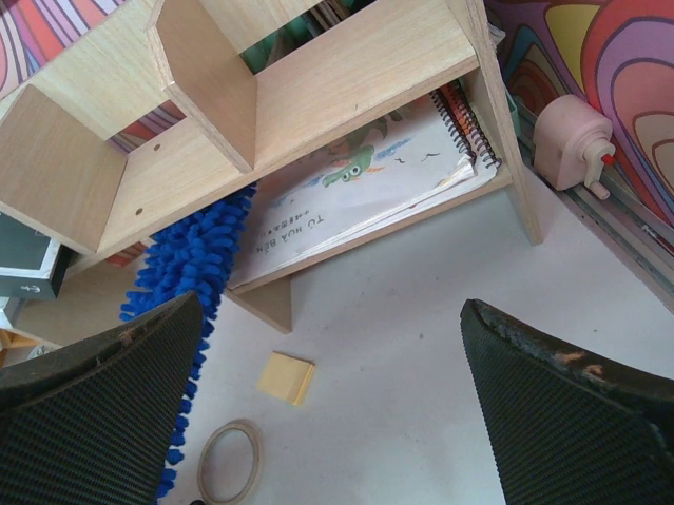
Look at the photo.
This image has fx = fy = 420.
Pixel x=113, y=217 sits deeper in the scene than pixel x=661, y=386, by 34 cm.
Relative to the camera, pixel x=566, y=438 sits at a depth of 8 cm.
Depth comparison of pixel x=469, y=187 and pixel x=560, y=182: the farther is pixel x=560, y=182.
Relative to the camera, pixel x=178, y=251 is deeper than pixel x=569, y=440 by 29 cm.
distance from pixel x=113, y=217 to pixel x=469, y=187 is roughly 35 cm
Pixel x=560, y=182 lies at a distance from pixel x=178, y=251 of about 41 cm.
